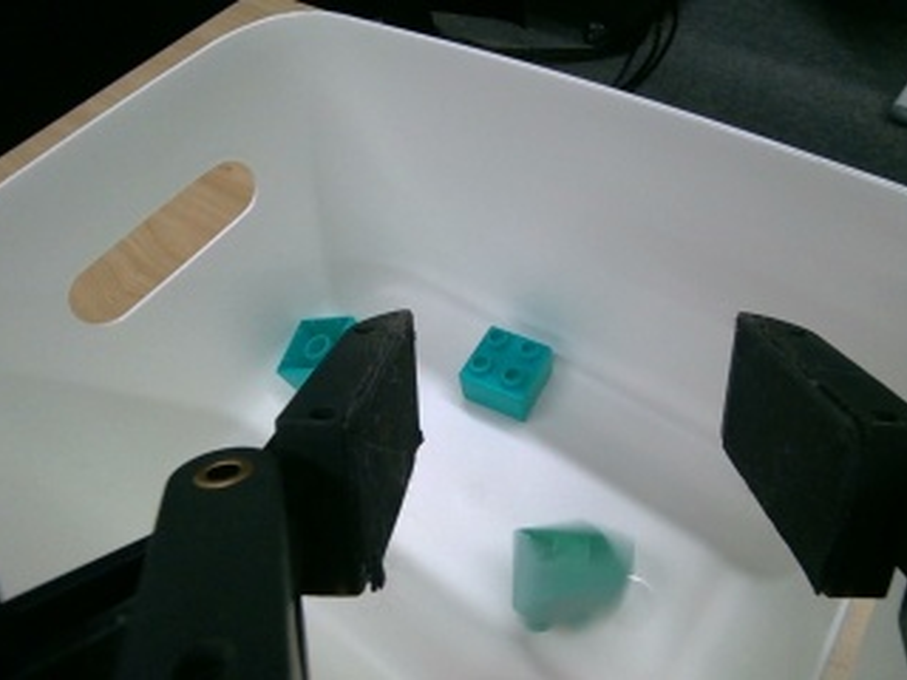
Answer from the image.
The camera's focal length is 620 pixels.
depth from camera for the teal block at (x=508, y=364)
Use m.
approximately 0.275 m
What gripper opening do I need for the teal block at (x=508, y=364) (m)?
approximately 0.035 m
